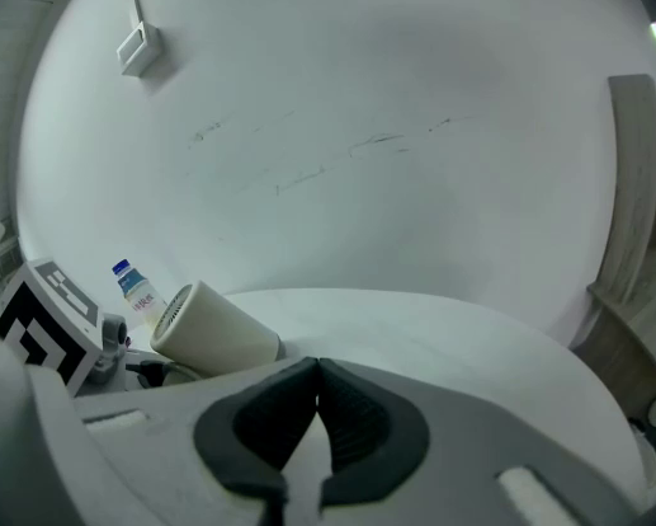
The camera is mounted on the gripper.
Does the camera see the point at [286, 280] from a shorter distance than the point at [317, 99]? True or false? False
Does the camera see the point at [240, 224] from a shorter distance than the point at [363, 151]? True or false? False
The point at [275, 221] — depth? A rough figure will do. About 334mm
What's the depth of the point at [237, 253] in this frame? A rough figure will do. About 371mm
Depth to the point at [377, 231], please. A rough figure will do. About 326mm
